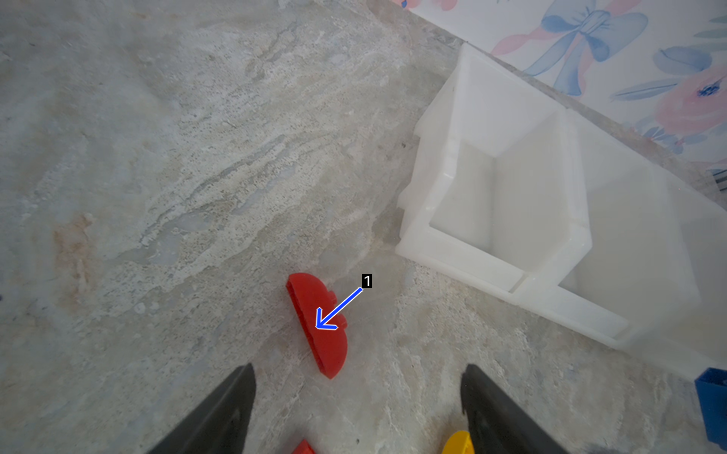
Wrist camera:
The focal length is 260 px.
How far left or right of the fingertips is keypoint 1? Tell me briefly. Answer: Probably 2.3 cm to the left.
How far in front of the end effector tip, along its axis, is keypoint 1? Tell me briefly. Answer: Still 5.6 cm.
